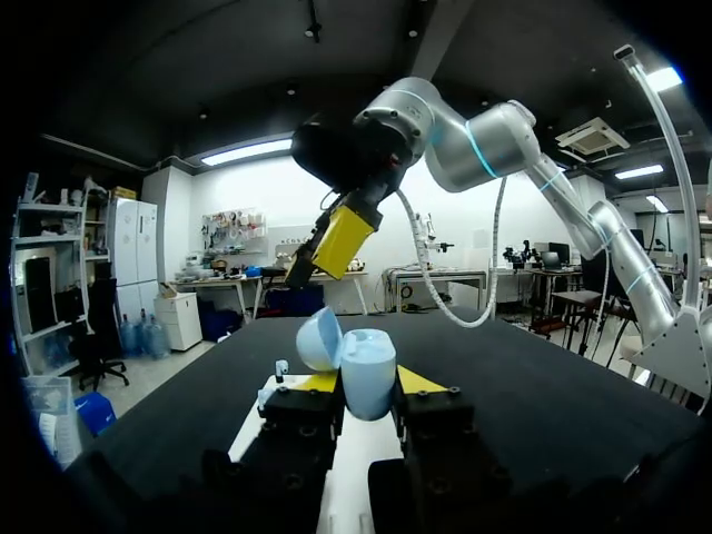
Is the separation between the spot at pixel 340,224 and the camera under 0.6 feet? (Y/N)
Y
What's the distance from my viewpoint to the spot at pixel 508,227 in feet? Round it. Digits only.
10
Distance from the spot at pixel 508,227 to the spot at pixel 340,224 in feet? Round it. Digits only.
12
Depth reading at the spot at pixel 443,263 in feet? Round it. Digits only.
10
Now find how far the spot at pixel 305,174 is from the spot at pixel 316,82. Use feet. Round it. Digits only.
4
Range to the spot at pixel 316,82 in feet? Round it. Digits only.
7
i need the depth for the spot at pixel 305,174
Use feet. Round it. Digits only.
10
